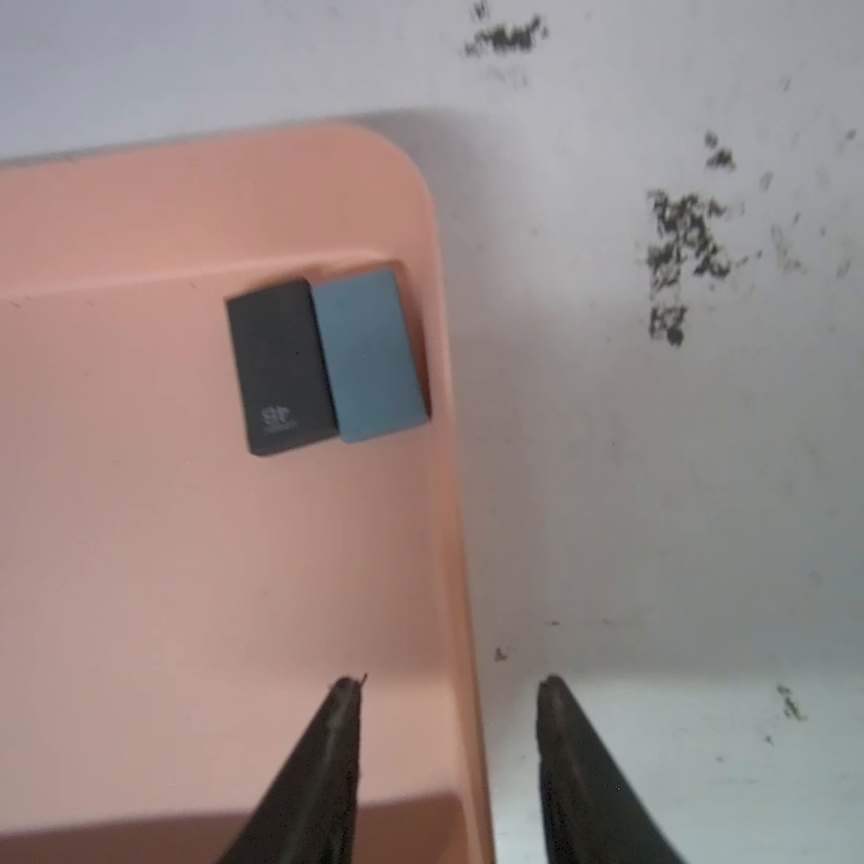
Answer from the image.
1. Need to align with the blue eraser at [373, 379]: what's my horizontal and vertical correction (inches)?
left: 0.9 inches, then up: 1.5 inches
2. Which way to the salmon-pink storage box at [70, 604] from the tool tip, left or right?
left
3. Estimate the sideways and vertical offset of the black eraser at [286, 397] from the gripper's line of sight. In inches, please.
left: 1.8 inches, then up: 1.4 inches
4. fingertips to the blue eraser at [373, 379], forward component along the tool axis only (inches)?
2.6 inches
